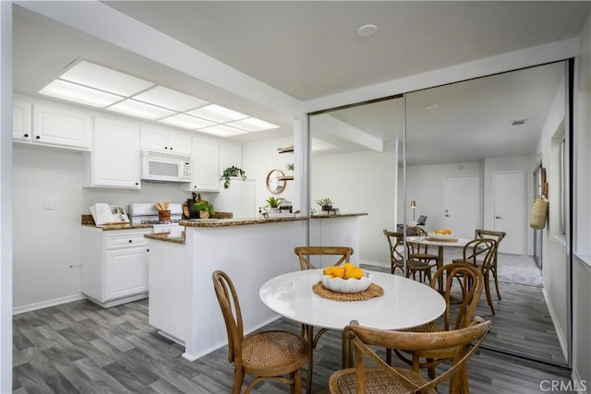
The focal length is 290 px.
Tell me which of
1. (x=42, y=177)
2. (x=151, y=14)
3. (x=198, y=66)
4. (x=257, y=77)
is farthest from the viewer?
(x=42, y=177)

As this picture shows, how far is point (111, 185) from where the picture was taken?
3717 mm

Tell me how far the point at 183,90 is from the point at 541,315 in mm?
3946

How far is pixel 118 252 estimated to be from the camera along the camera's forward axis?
11.4ft

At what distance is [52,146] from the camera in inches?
129

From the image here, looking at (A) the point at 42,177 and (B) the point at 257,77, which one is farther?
(A) the point at 42,177

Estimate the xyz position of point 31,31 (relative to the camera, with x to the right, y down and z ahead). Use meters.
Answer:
(-1.72, -1.08, 1.90)

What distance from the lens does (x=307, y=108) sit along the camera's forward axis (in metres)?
3.56

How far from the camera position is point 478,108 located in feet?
9.30

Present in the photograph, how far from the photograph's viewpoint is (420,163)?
306 cm

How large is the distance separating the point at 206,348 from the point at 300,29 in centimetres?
254

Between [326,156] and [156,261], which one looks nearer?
[156,261]

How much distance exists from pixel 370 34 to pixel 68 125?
3.45m

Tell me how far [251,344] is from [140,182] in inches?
134

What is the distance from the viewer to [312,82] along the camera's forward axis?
9.75ft

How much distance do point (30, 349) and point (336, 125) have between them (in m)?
3.61

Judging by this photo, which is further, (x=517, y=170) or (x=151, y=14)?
(x=517, y=170)

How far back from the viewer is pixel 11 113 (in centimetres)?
146

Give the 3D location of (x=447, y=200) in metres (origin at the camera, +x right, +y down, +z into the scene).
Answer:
(1.53, 0.04, 2.94)

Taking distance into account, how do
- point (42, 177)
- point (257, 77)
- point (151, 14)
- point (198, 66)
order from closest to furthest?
point (151, 14)
point (198, 66)
point (257, 77)
point (42, 177)

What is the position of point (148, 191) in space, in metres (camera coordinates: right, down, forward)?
(-2.22, -0.08, 4.40)

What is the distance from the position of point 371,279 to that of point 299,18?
1717 millimetres

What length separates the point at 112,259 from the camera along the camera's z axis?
11.2ft
